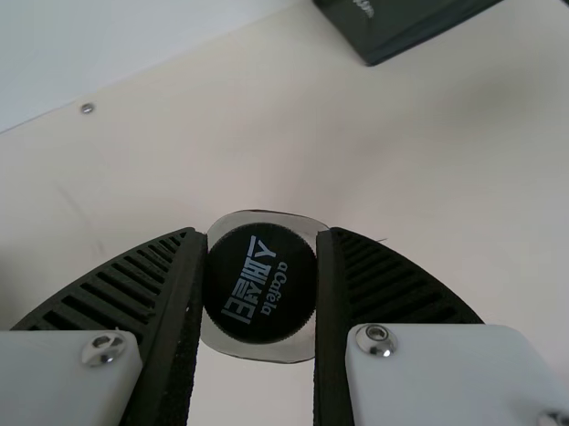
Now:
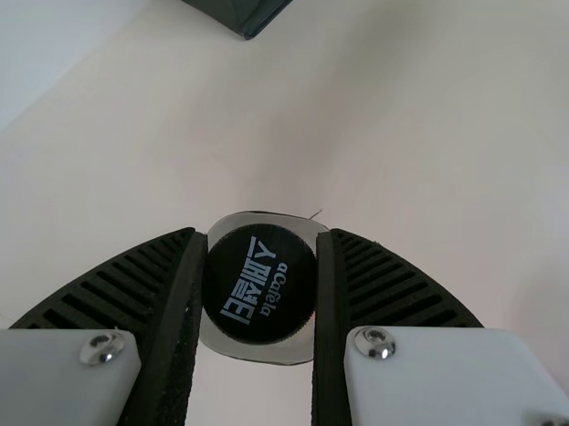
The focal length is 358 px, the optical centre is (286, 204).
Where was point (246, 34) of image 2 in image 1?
[369, 61]
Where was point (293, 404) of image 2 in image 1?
[307, 398]
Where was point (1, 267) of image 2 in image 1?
[100, 188]
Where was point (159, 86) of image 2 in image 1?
[278, 81]
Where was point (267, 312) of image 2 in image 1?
moved
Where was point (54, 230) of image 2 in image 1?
[152, 173]
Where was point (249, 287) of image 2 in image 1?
moved
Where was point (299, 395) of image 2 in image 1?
[315, 392]
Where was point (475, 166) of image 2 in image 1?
[541, 251]
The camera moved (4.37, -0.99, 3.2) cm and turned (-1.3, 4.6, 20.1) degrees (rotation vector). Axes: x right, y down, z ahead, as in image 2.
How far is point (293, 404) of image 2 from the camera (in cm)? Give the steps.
Match in image 1: (307, 398)
Lens distortion: small
Corrected for the turn = (307, 398) rotated by (1.3, -4.6, -20.1) degrees = (341, 372)
Parallax in x = 341 - 293 = 48 px
Pixels from centre = 341 - 286 = 55 px
Depth = (focal length × move right - pixels from centre × move ahead) / parallax = (358 × 4.37 - 55 × 3.2) / 48 = (1564.46 - 176) / 48 = 1388.46 / 48 = 28.9 cm
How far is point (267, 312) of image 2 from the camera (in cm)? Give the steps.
Match in image 1: it moved, so can't triangulate
Depth ≈ 10.9 cm
